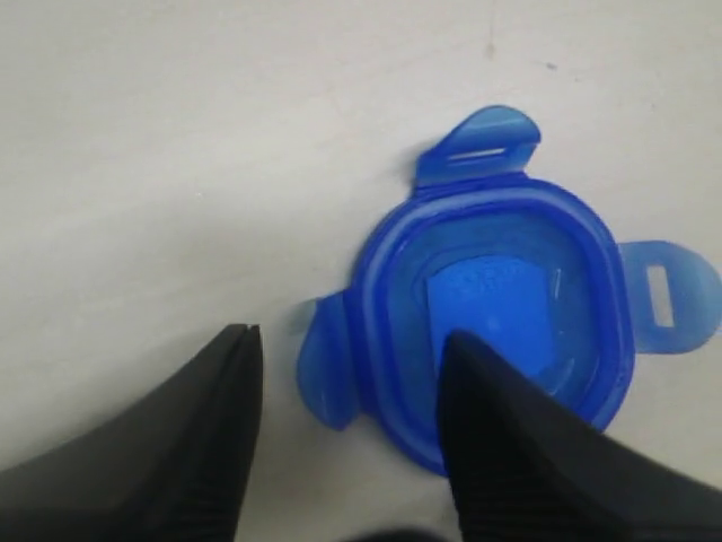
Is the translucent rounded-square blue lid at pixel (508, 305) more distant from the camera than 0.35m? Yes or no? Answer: No.
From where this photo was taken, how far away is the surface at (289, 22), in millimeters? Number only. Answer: 154
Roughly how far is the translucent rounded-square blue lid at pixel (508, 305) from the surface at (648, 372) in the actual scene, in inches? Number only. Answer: 2.0
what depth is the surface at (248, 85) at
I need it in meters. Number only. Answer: 0.152
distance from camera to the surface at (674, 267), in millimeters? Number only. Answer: 173
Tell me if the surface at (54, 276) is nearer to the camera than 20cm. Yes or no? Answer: Yes.
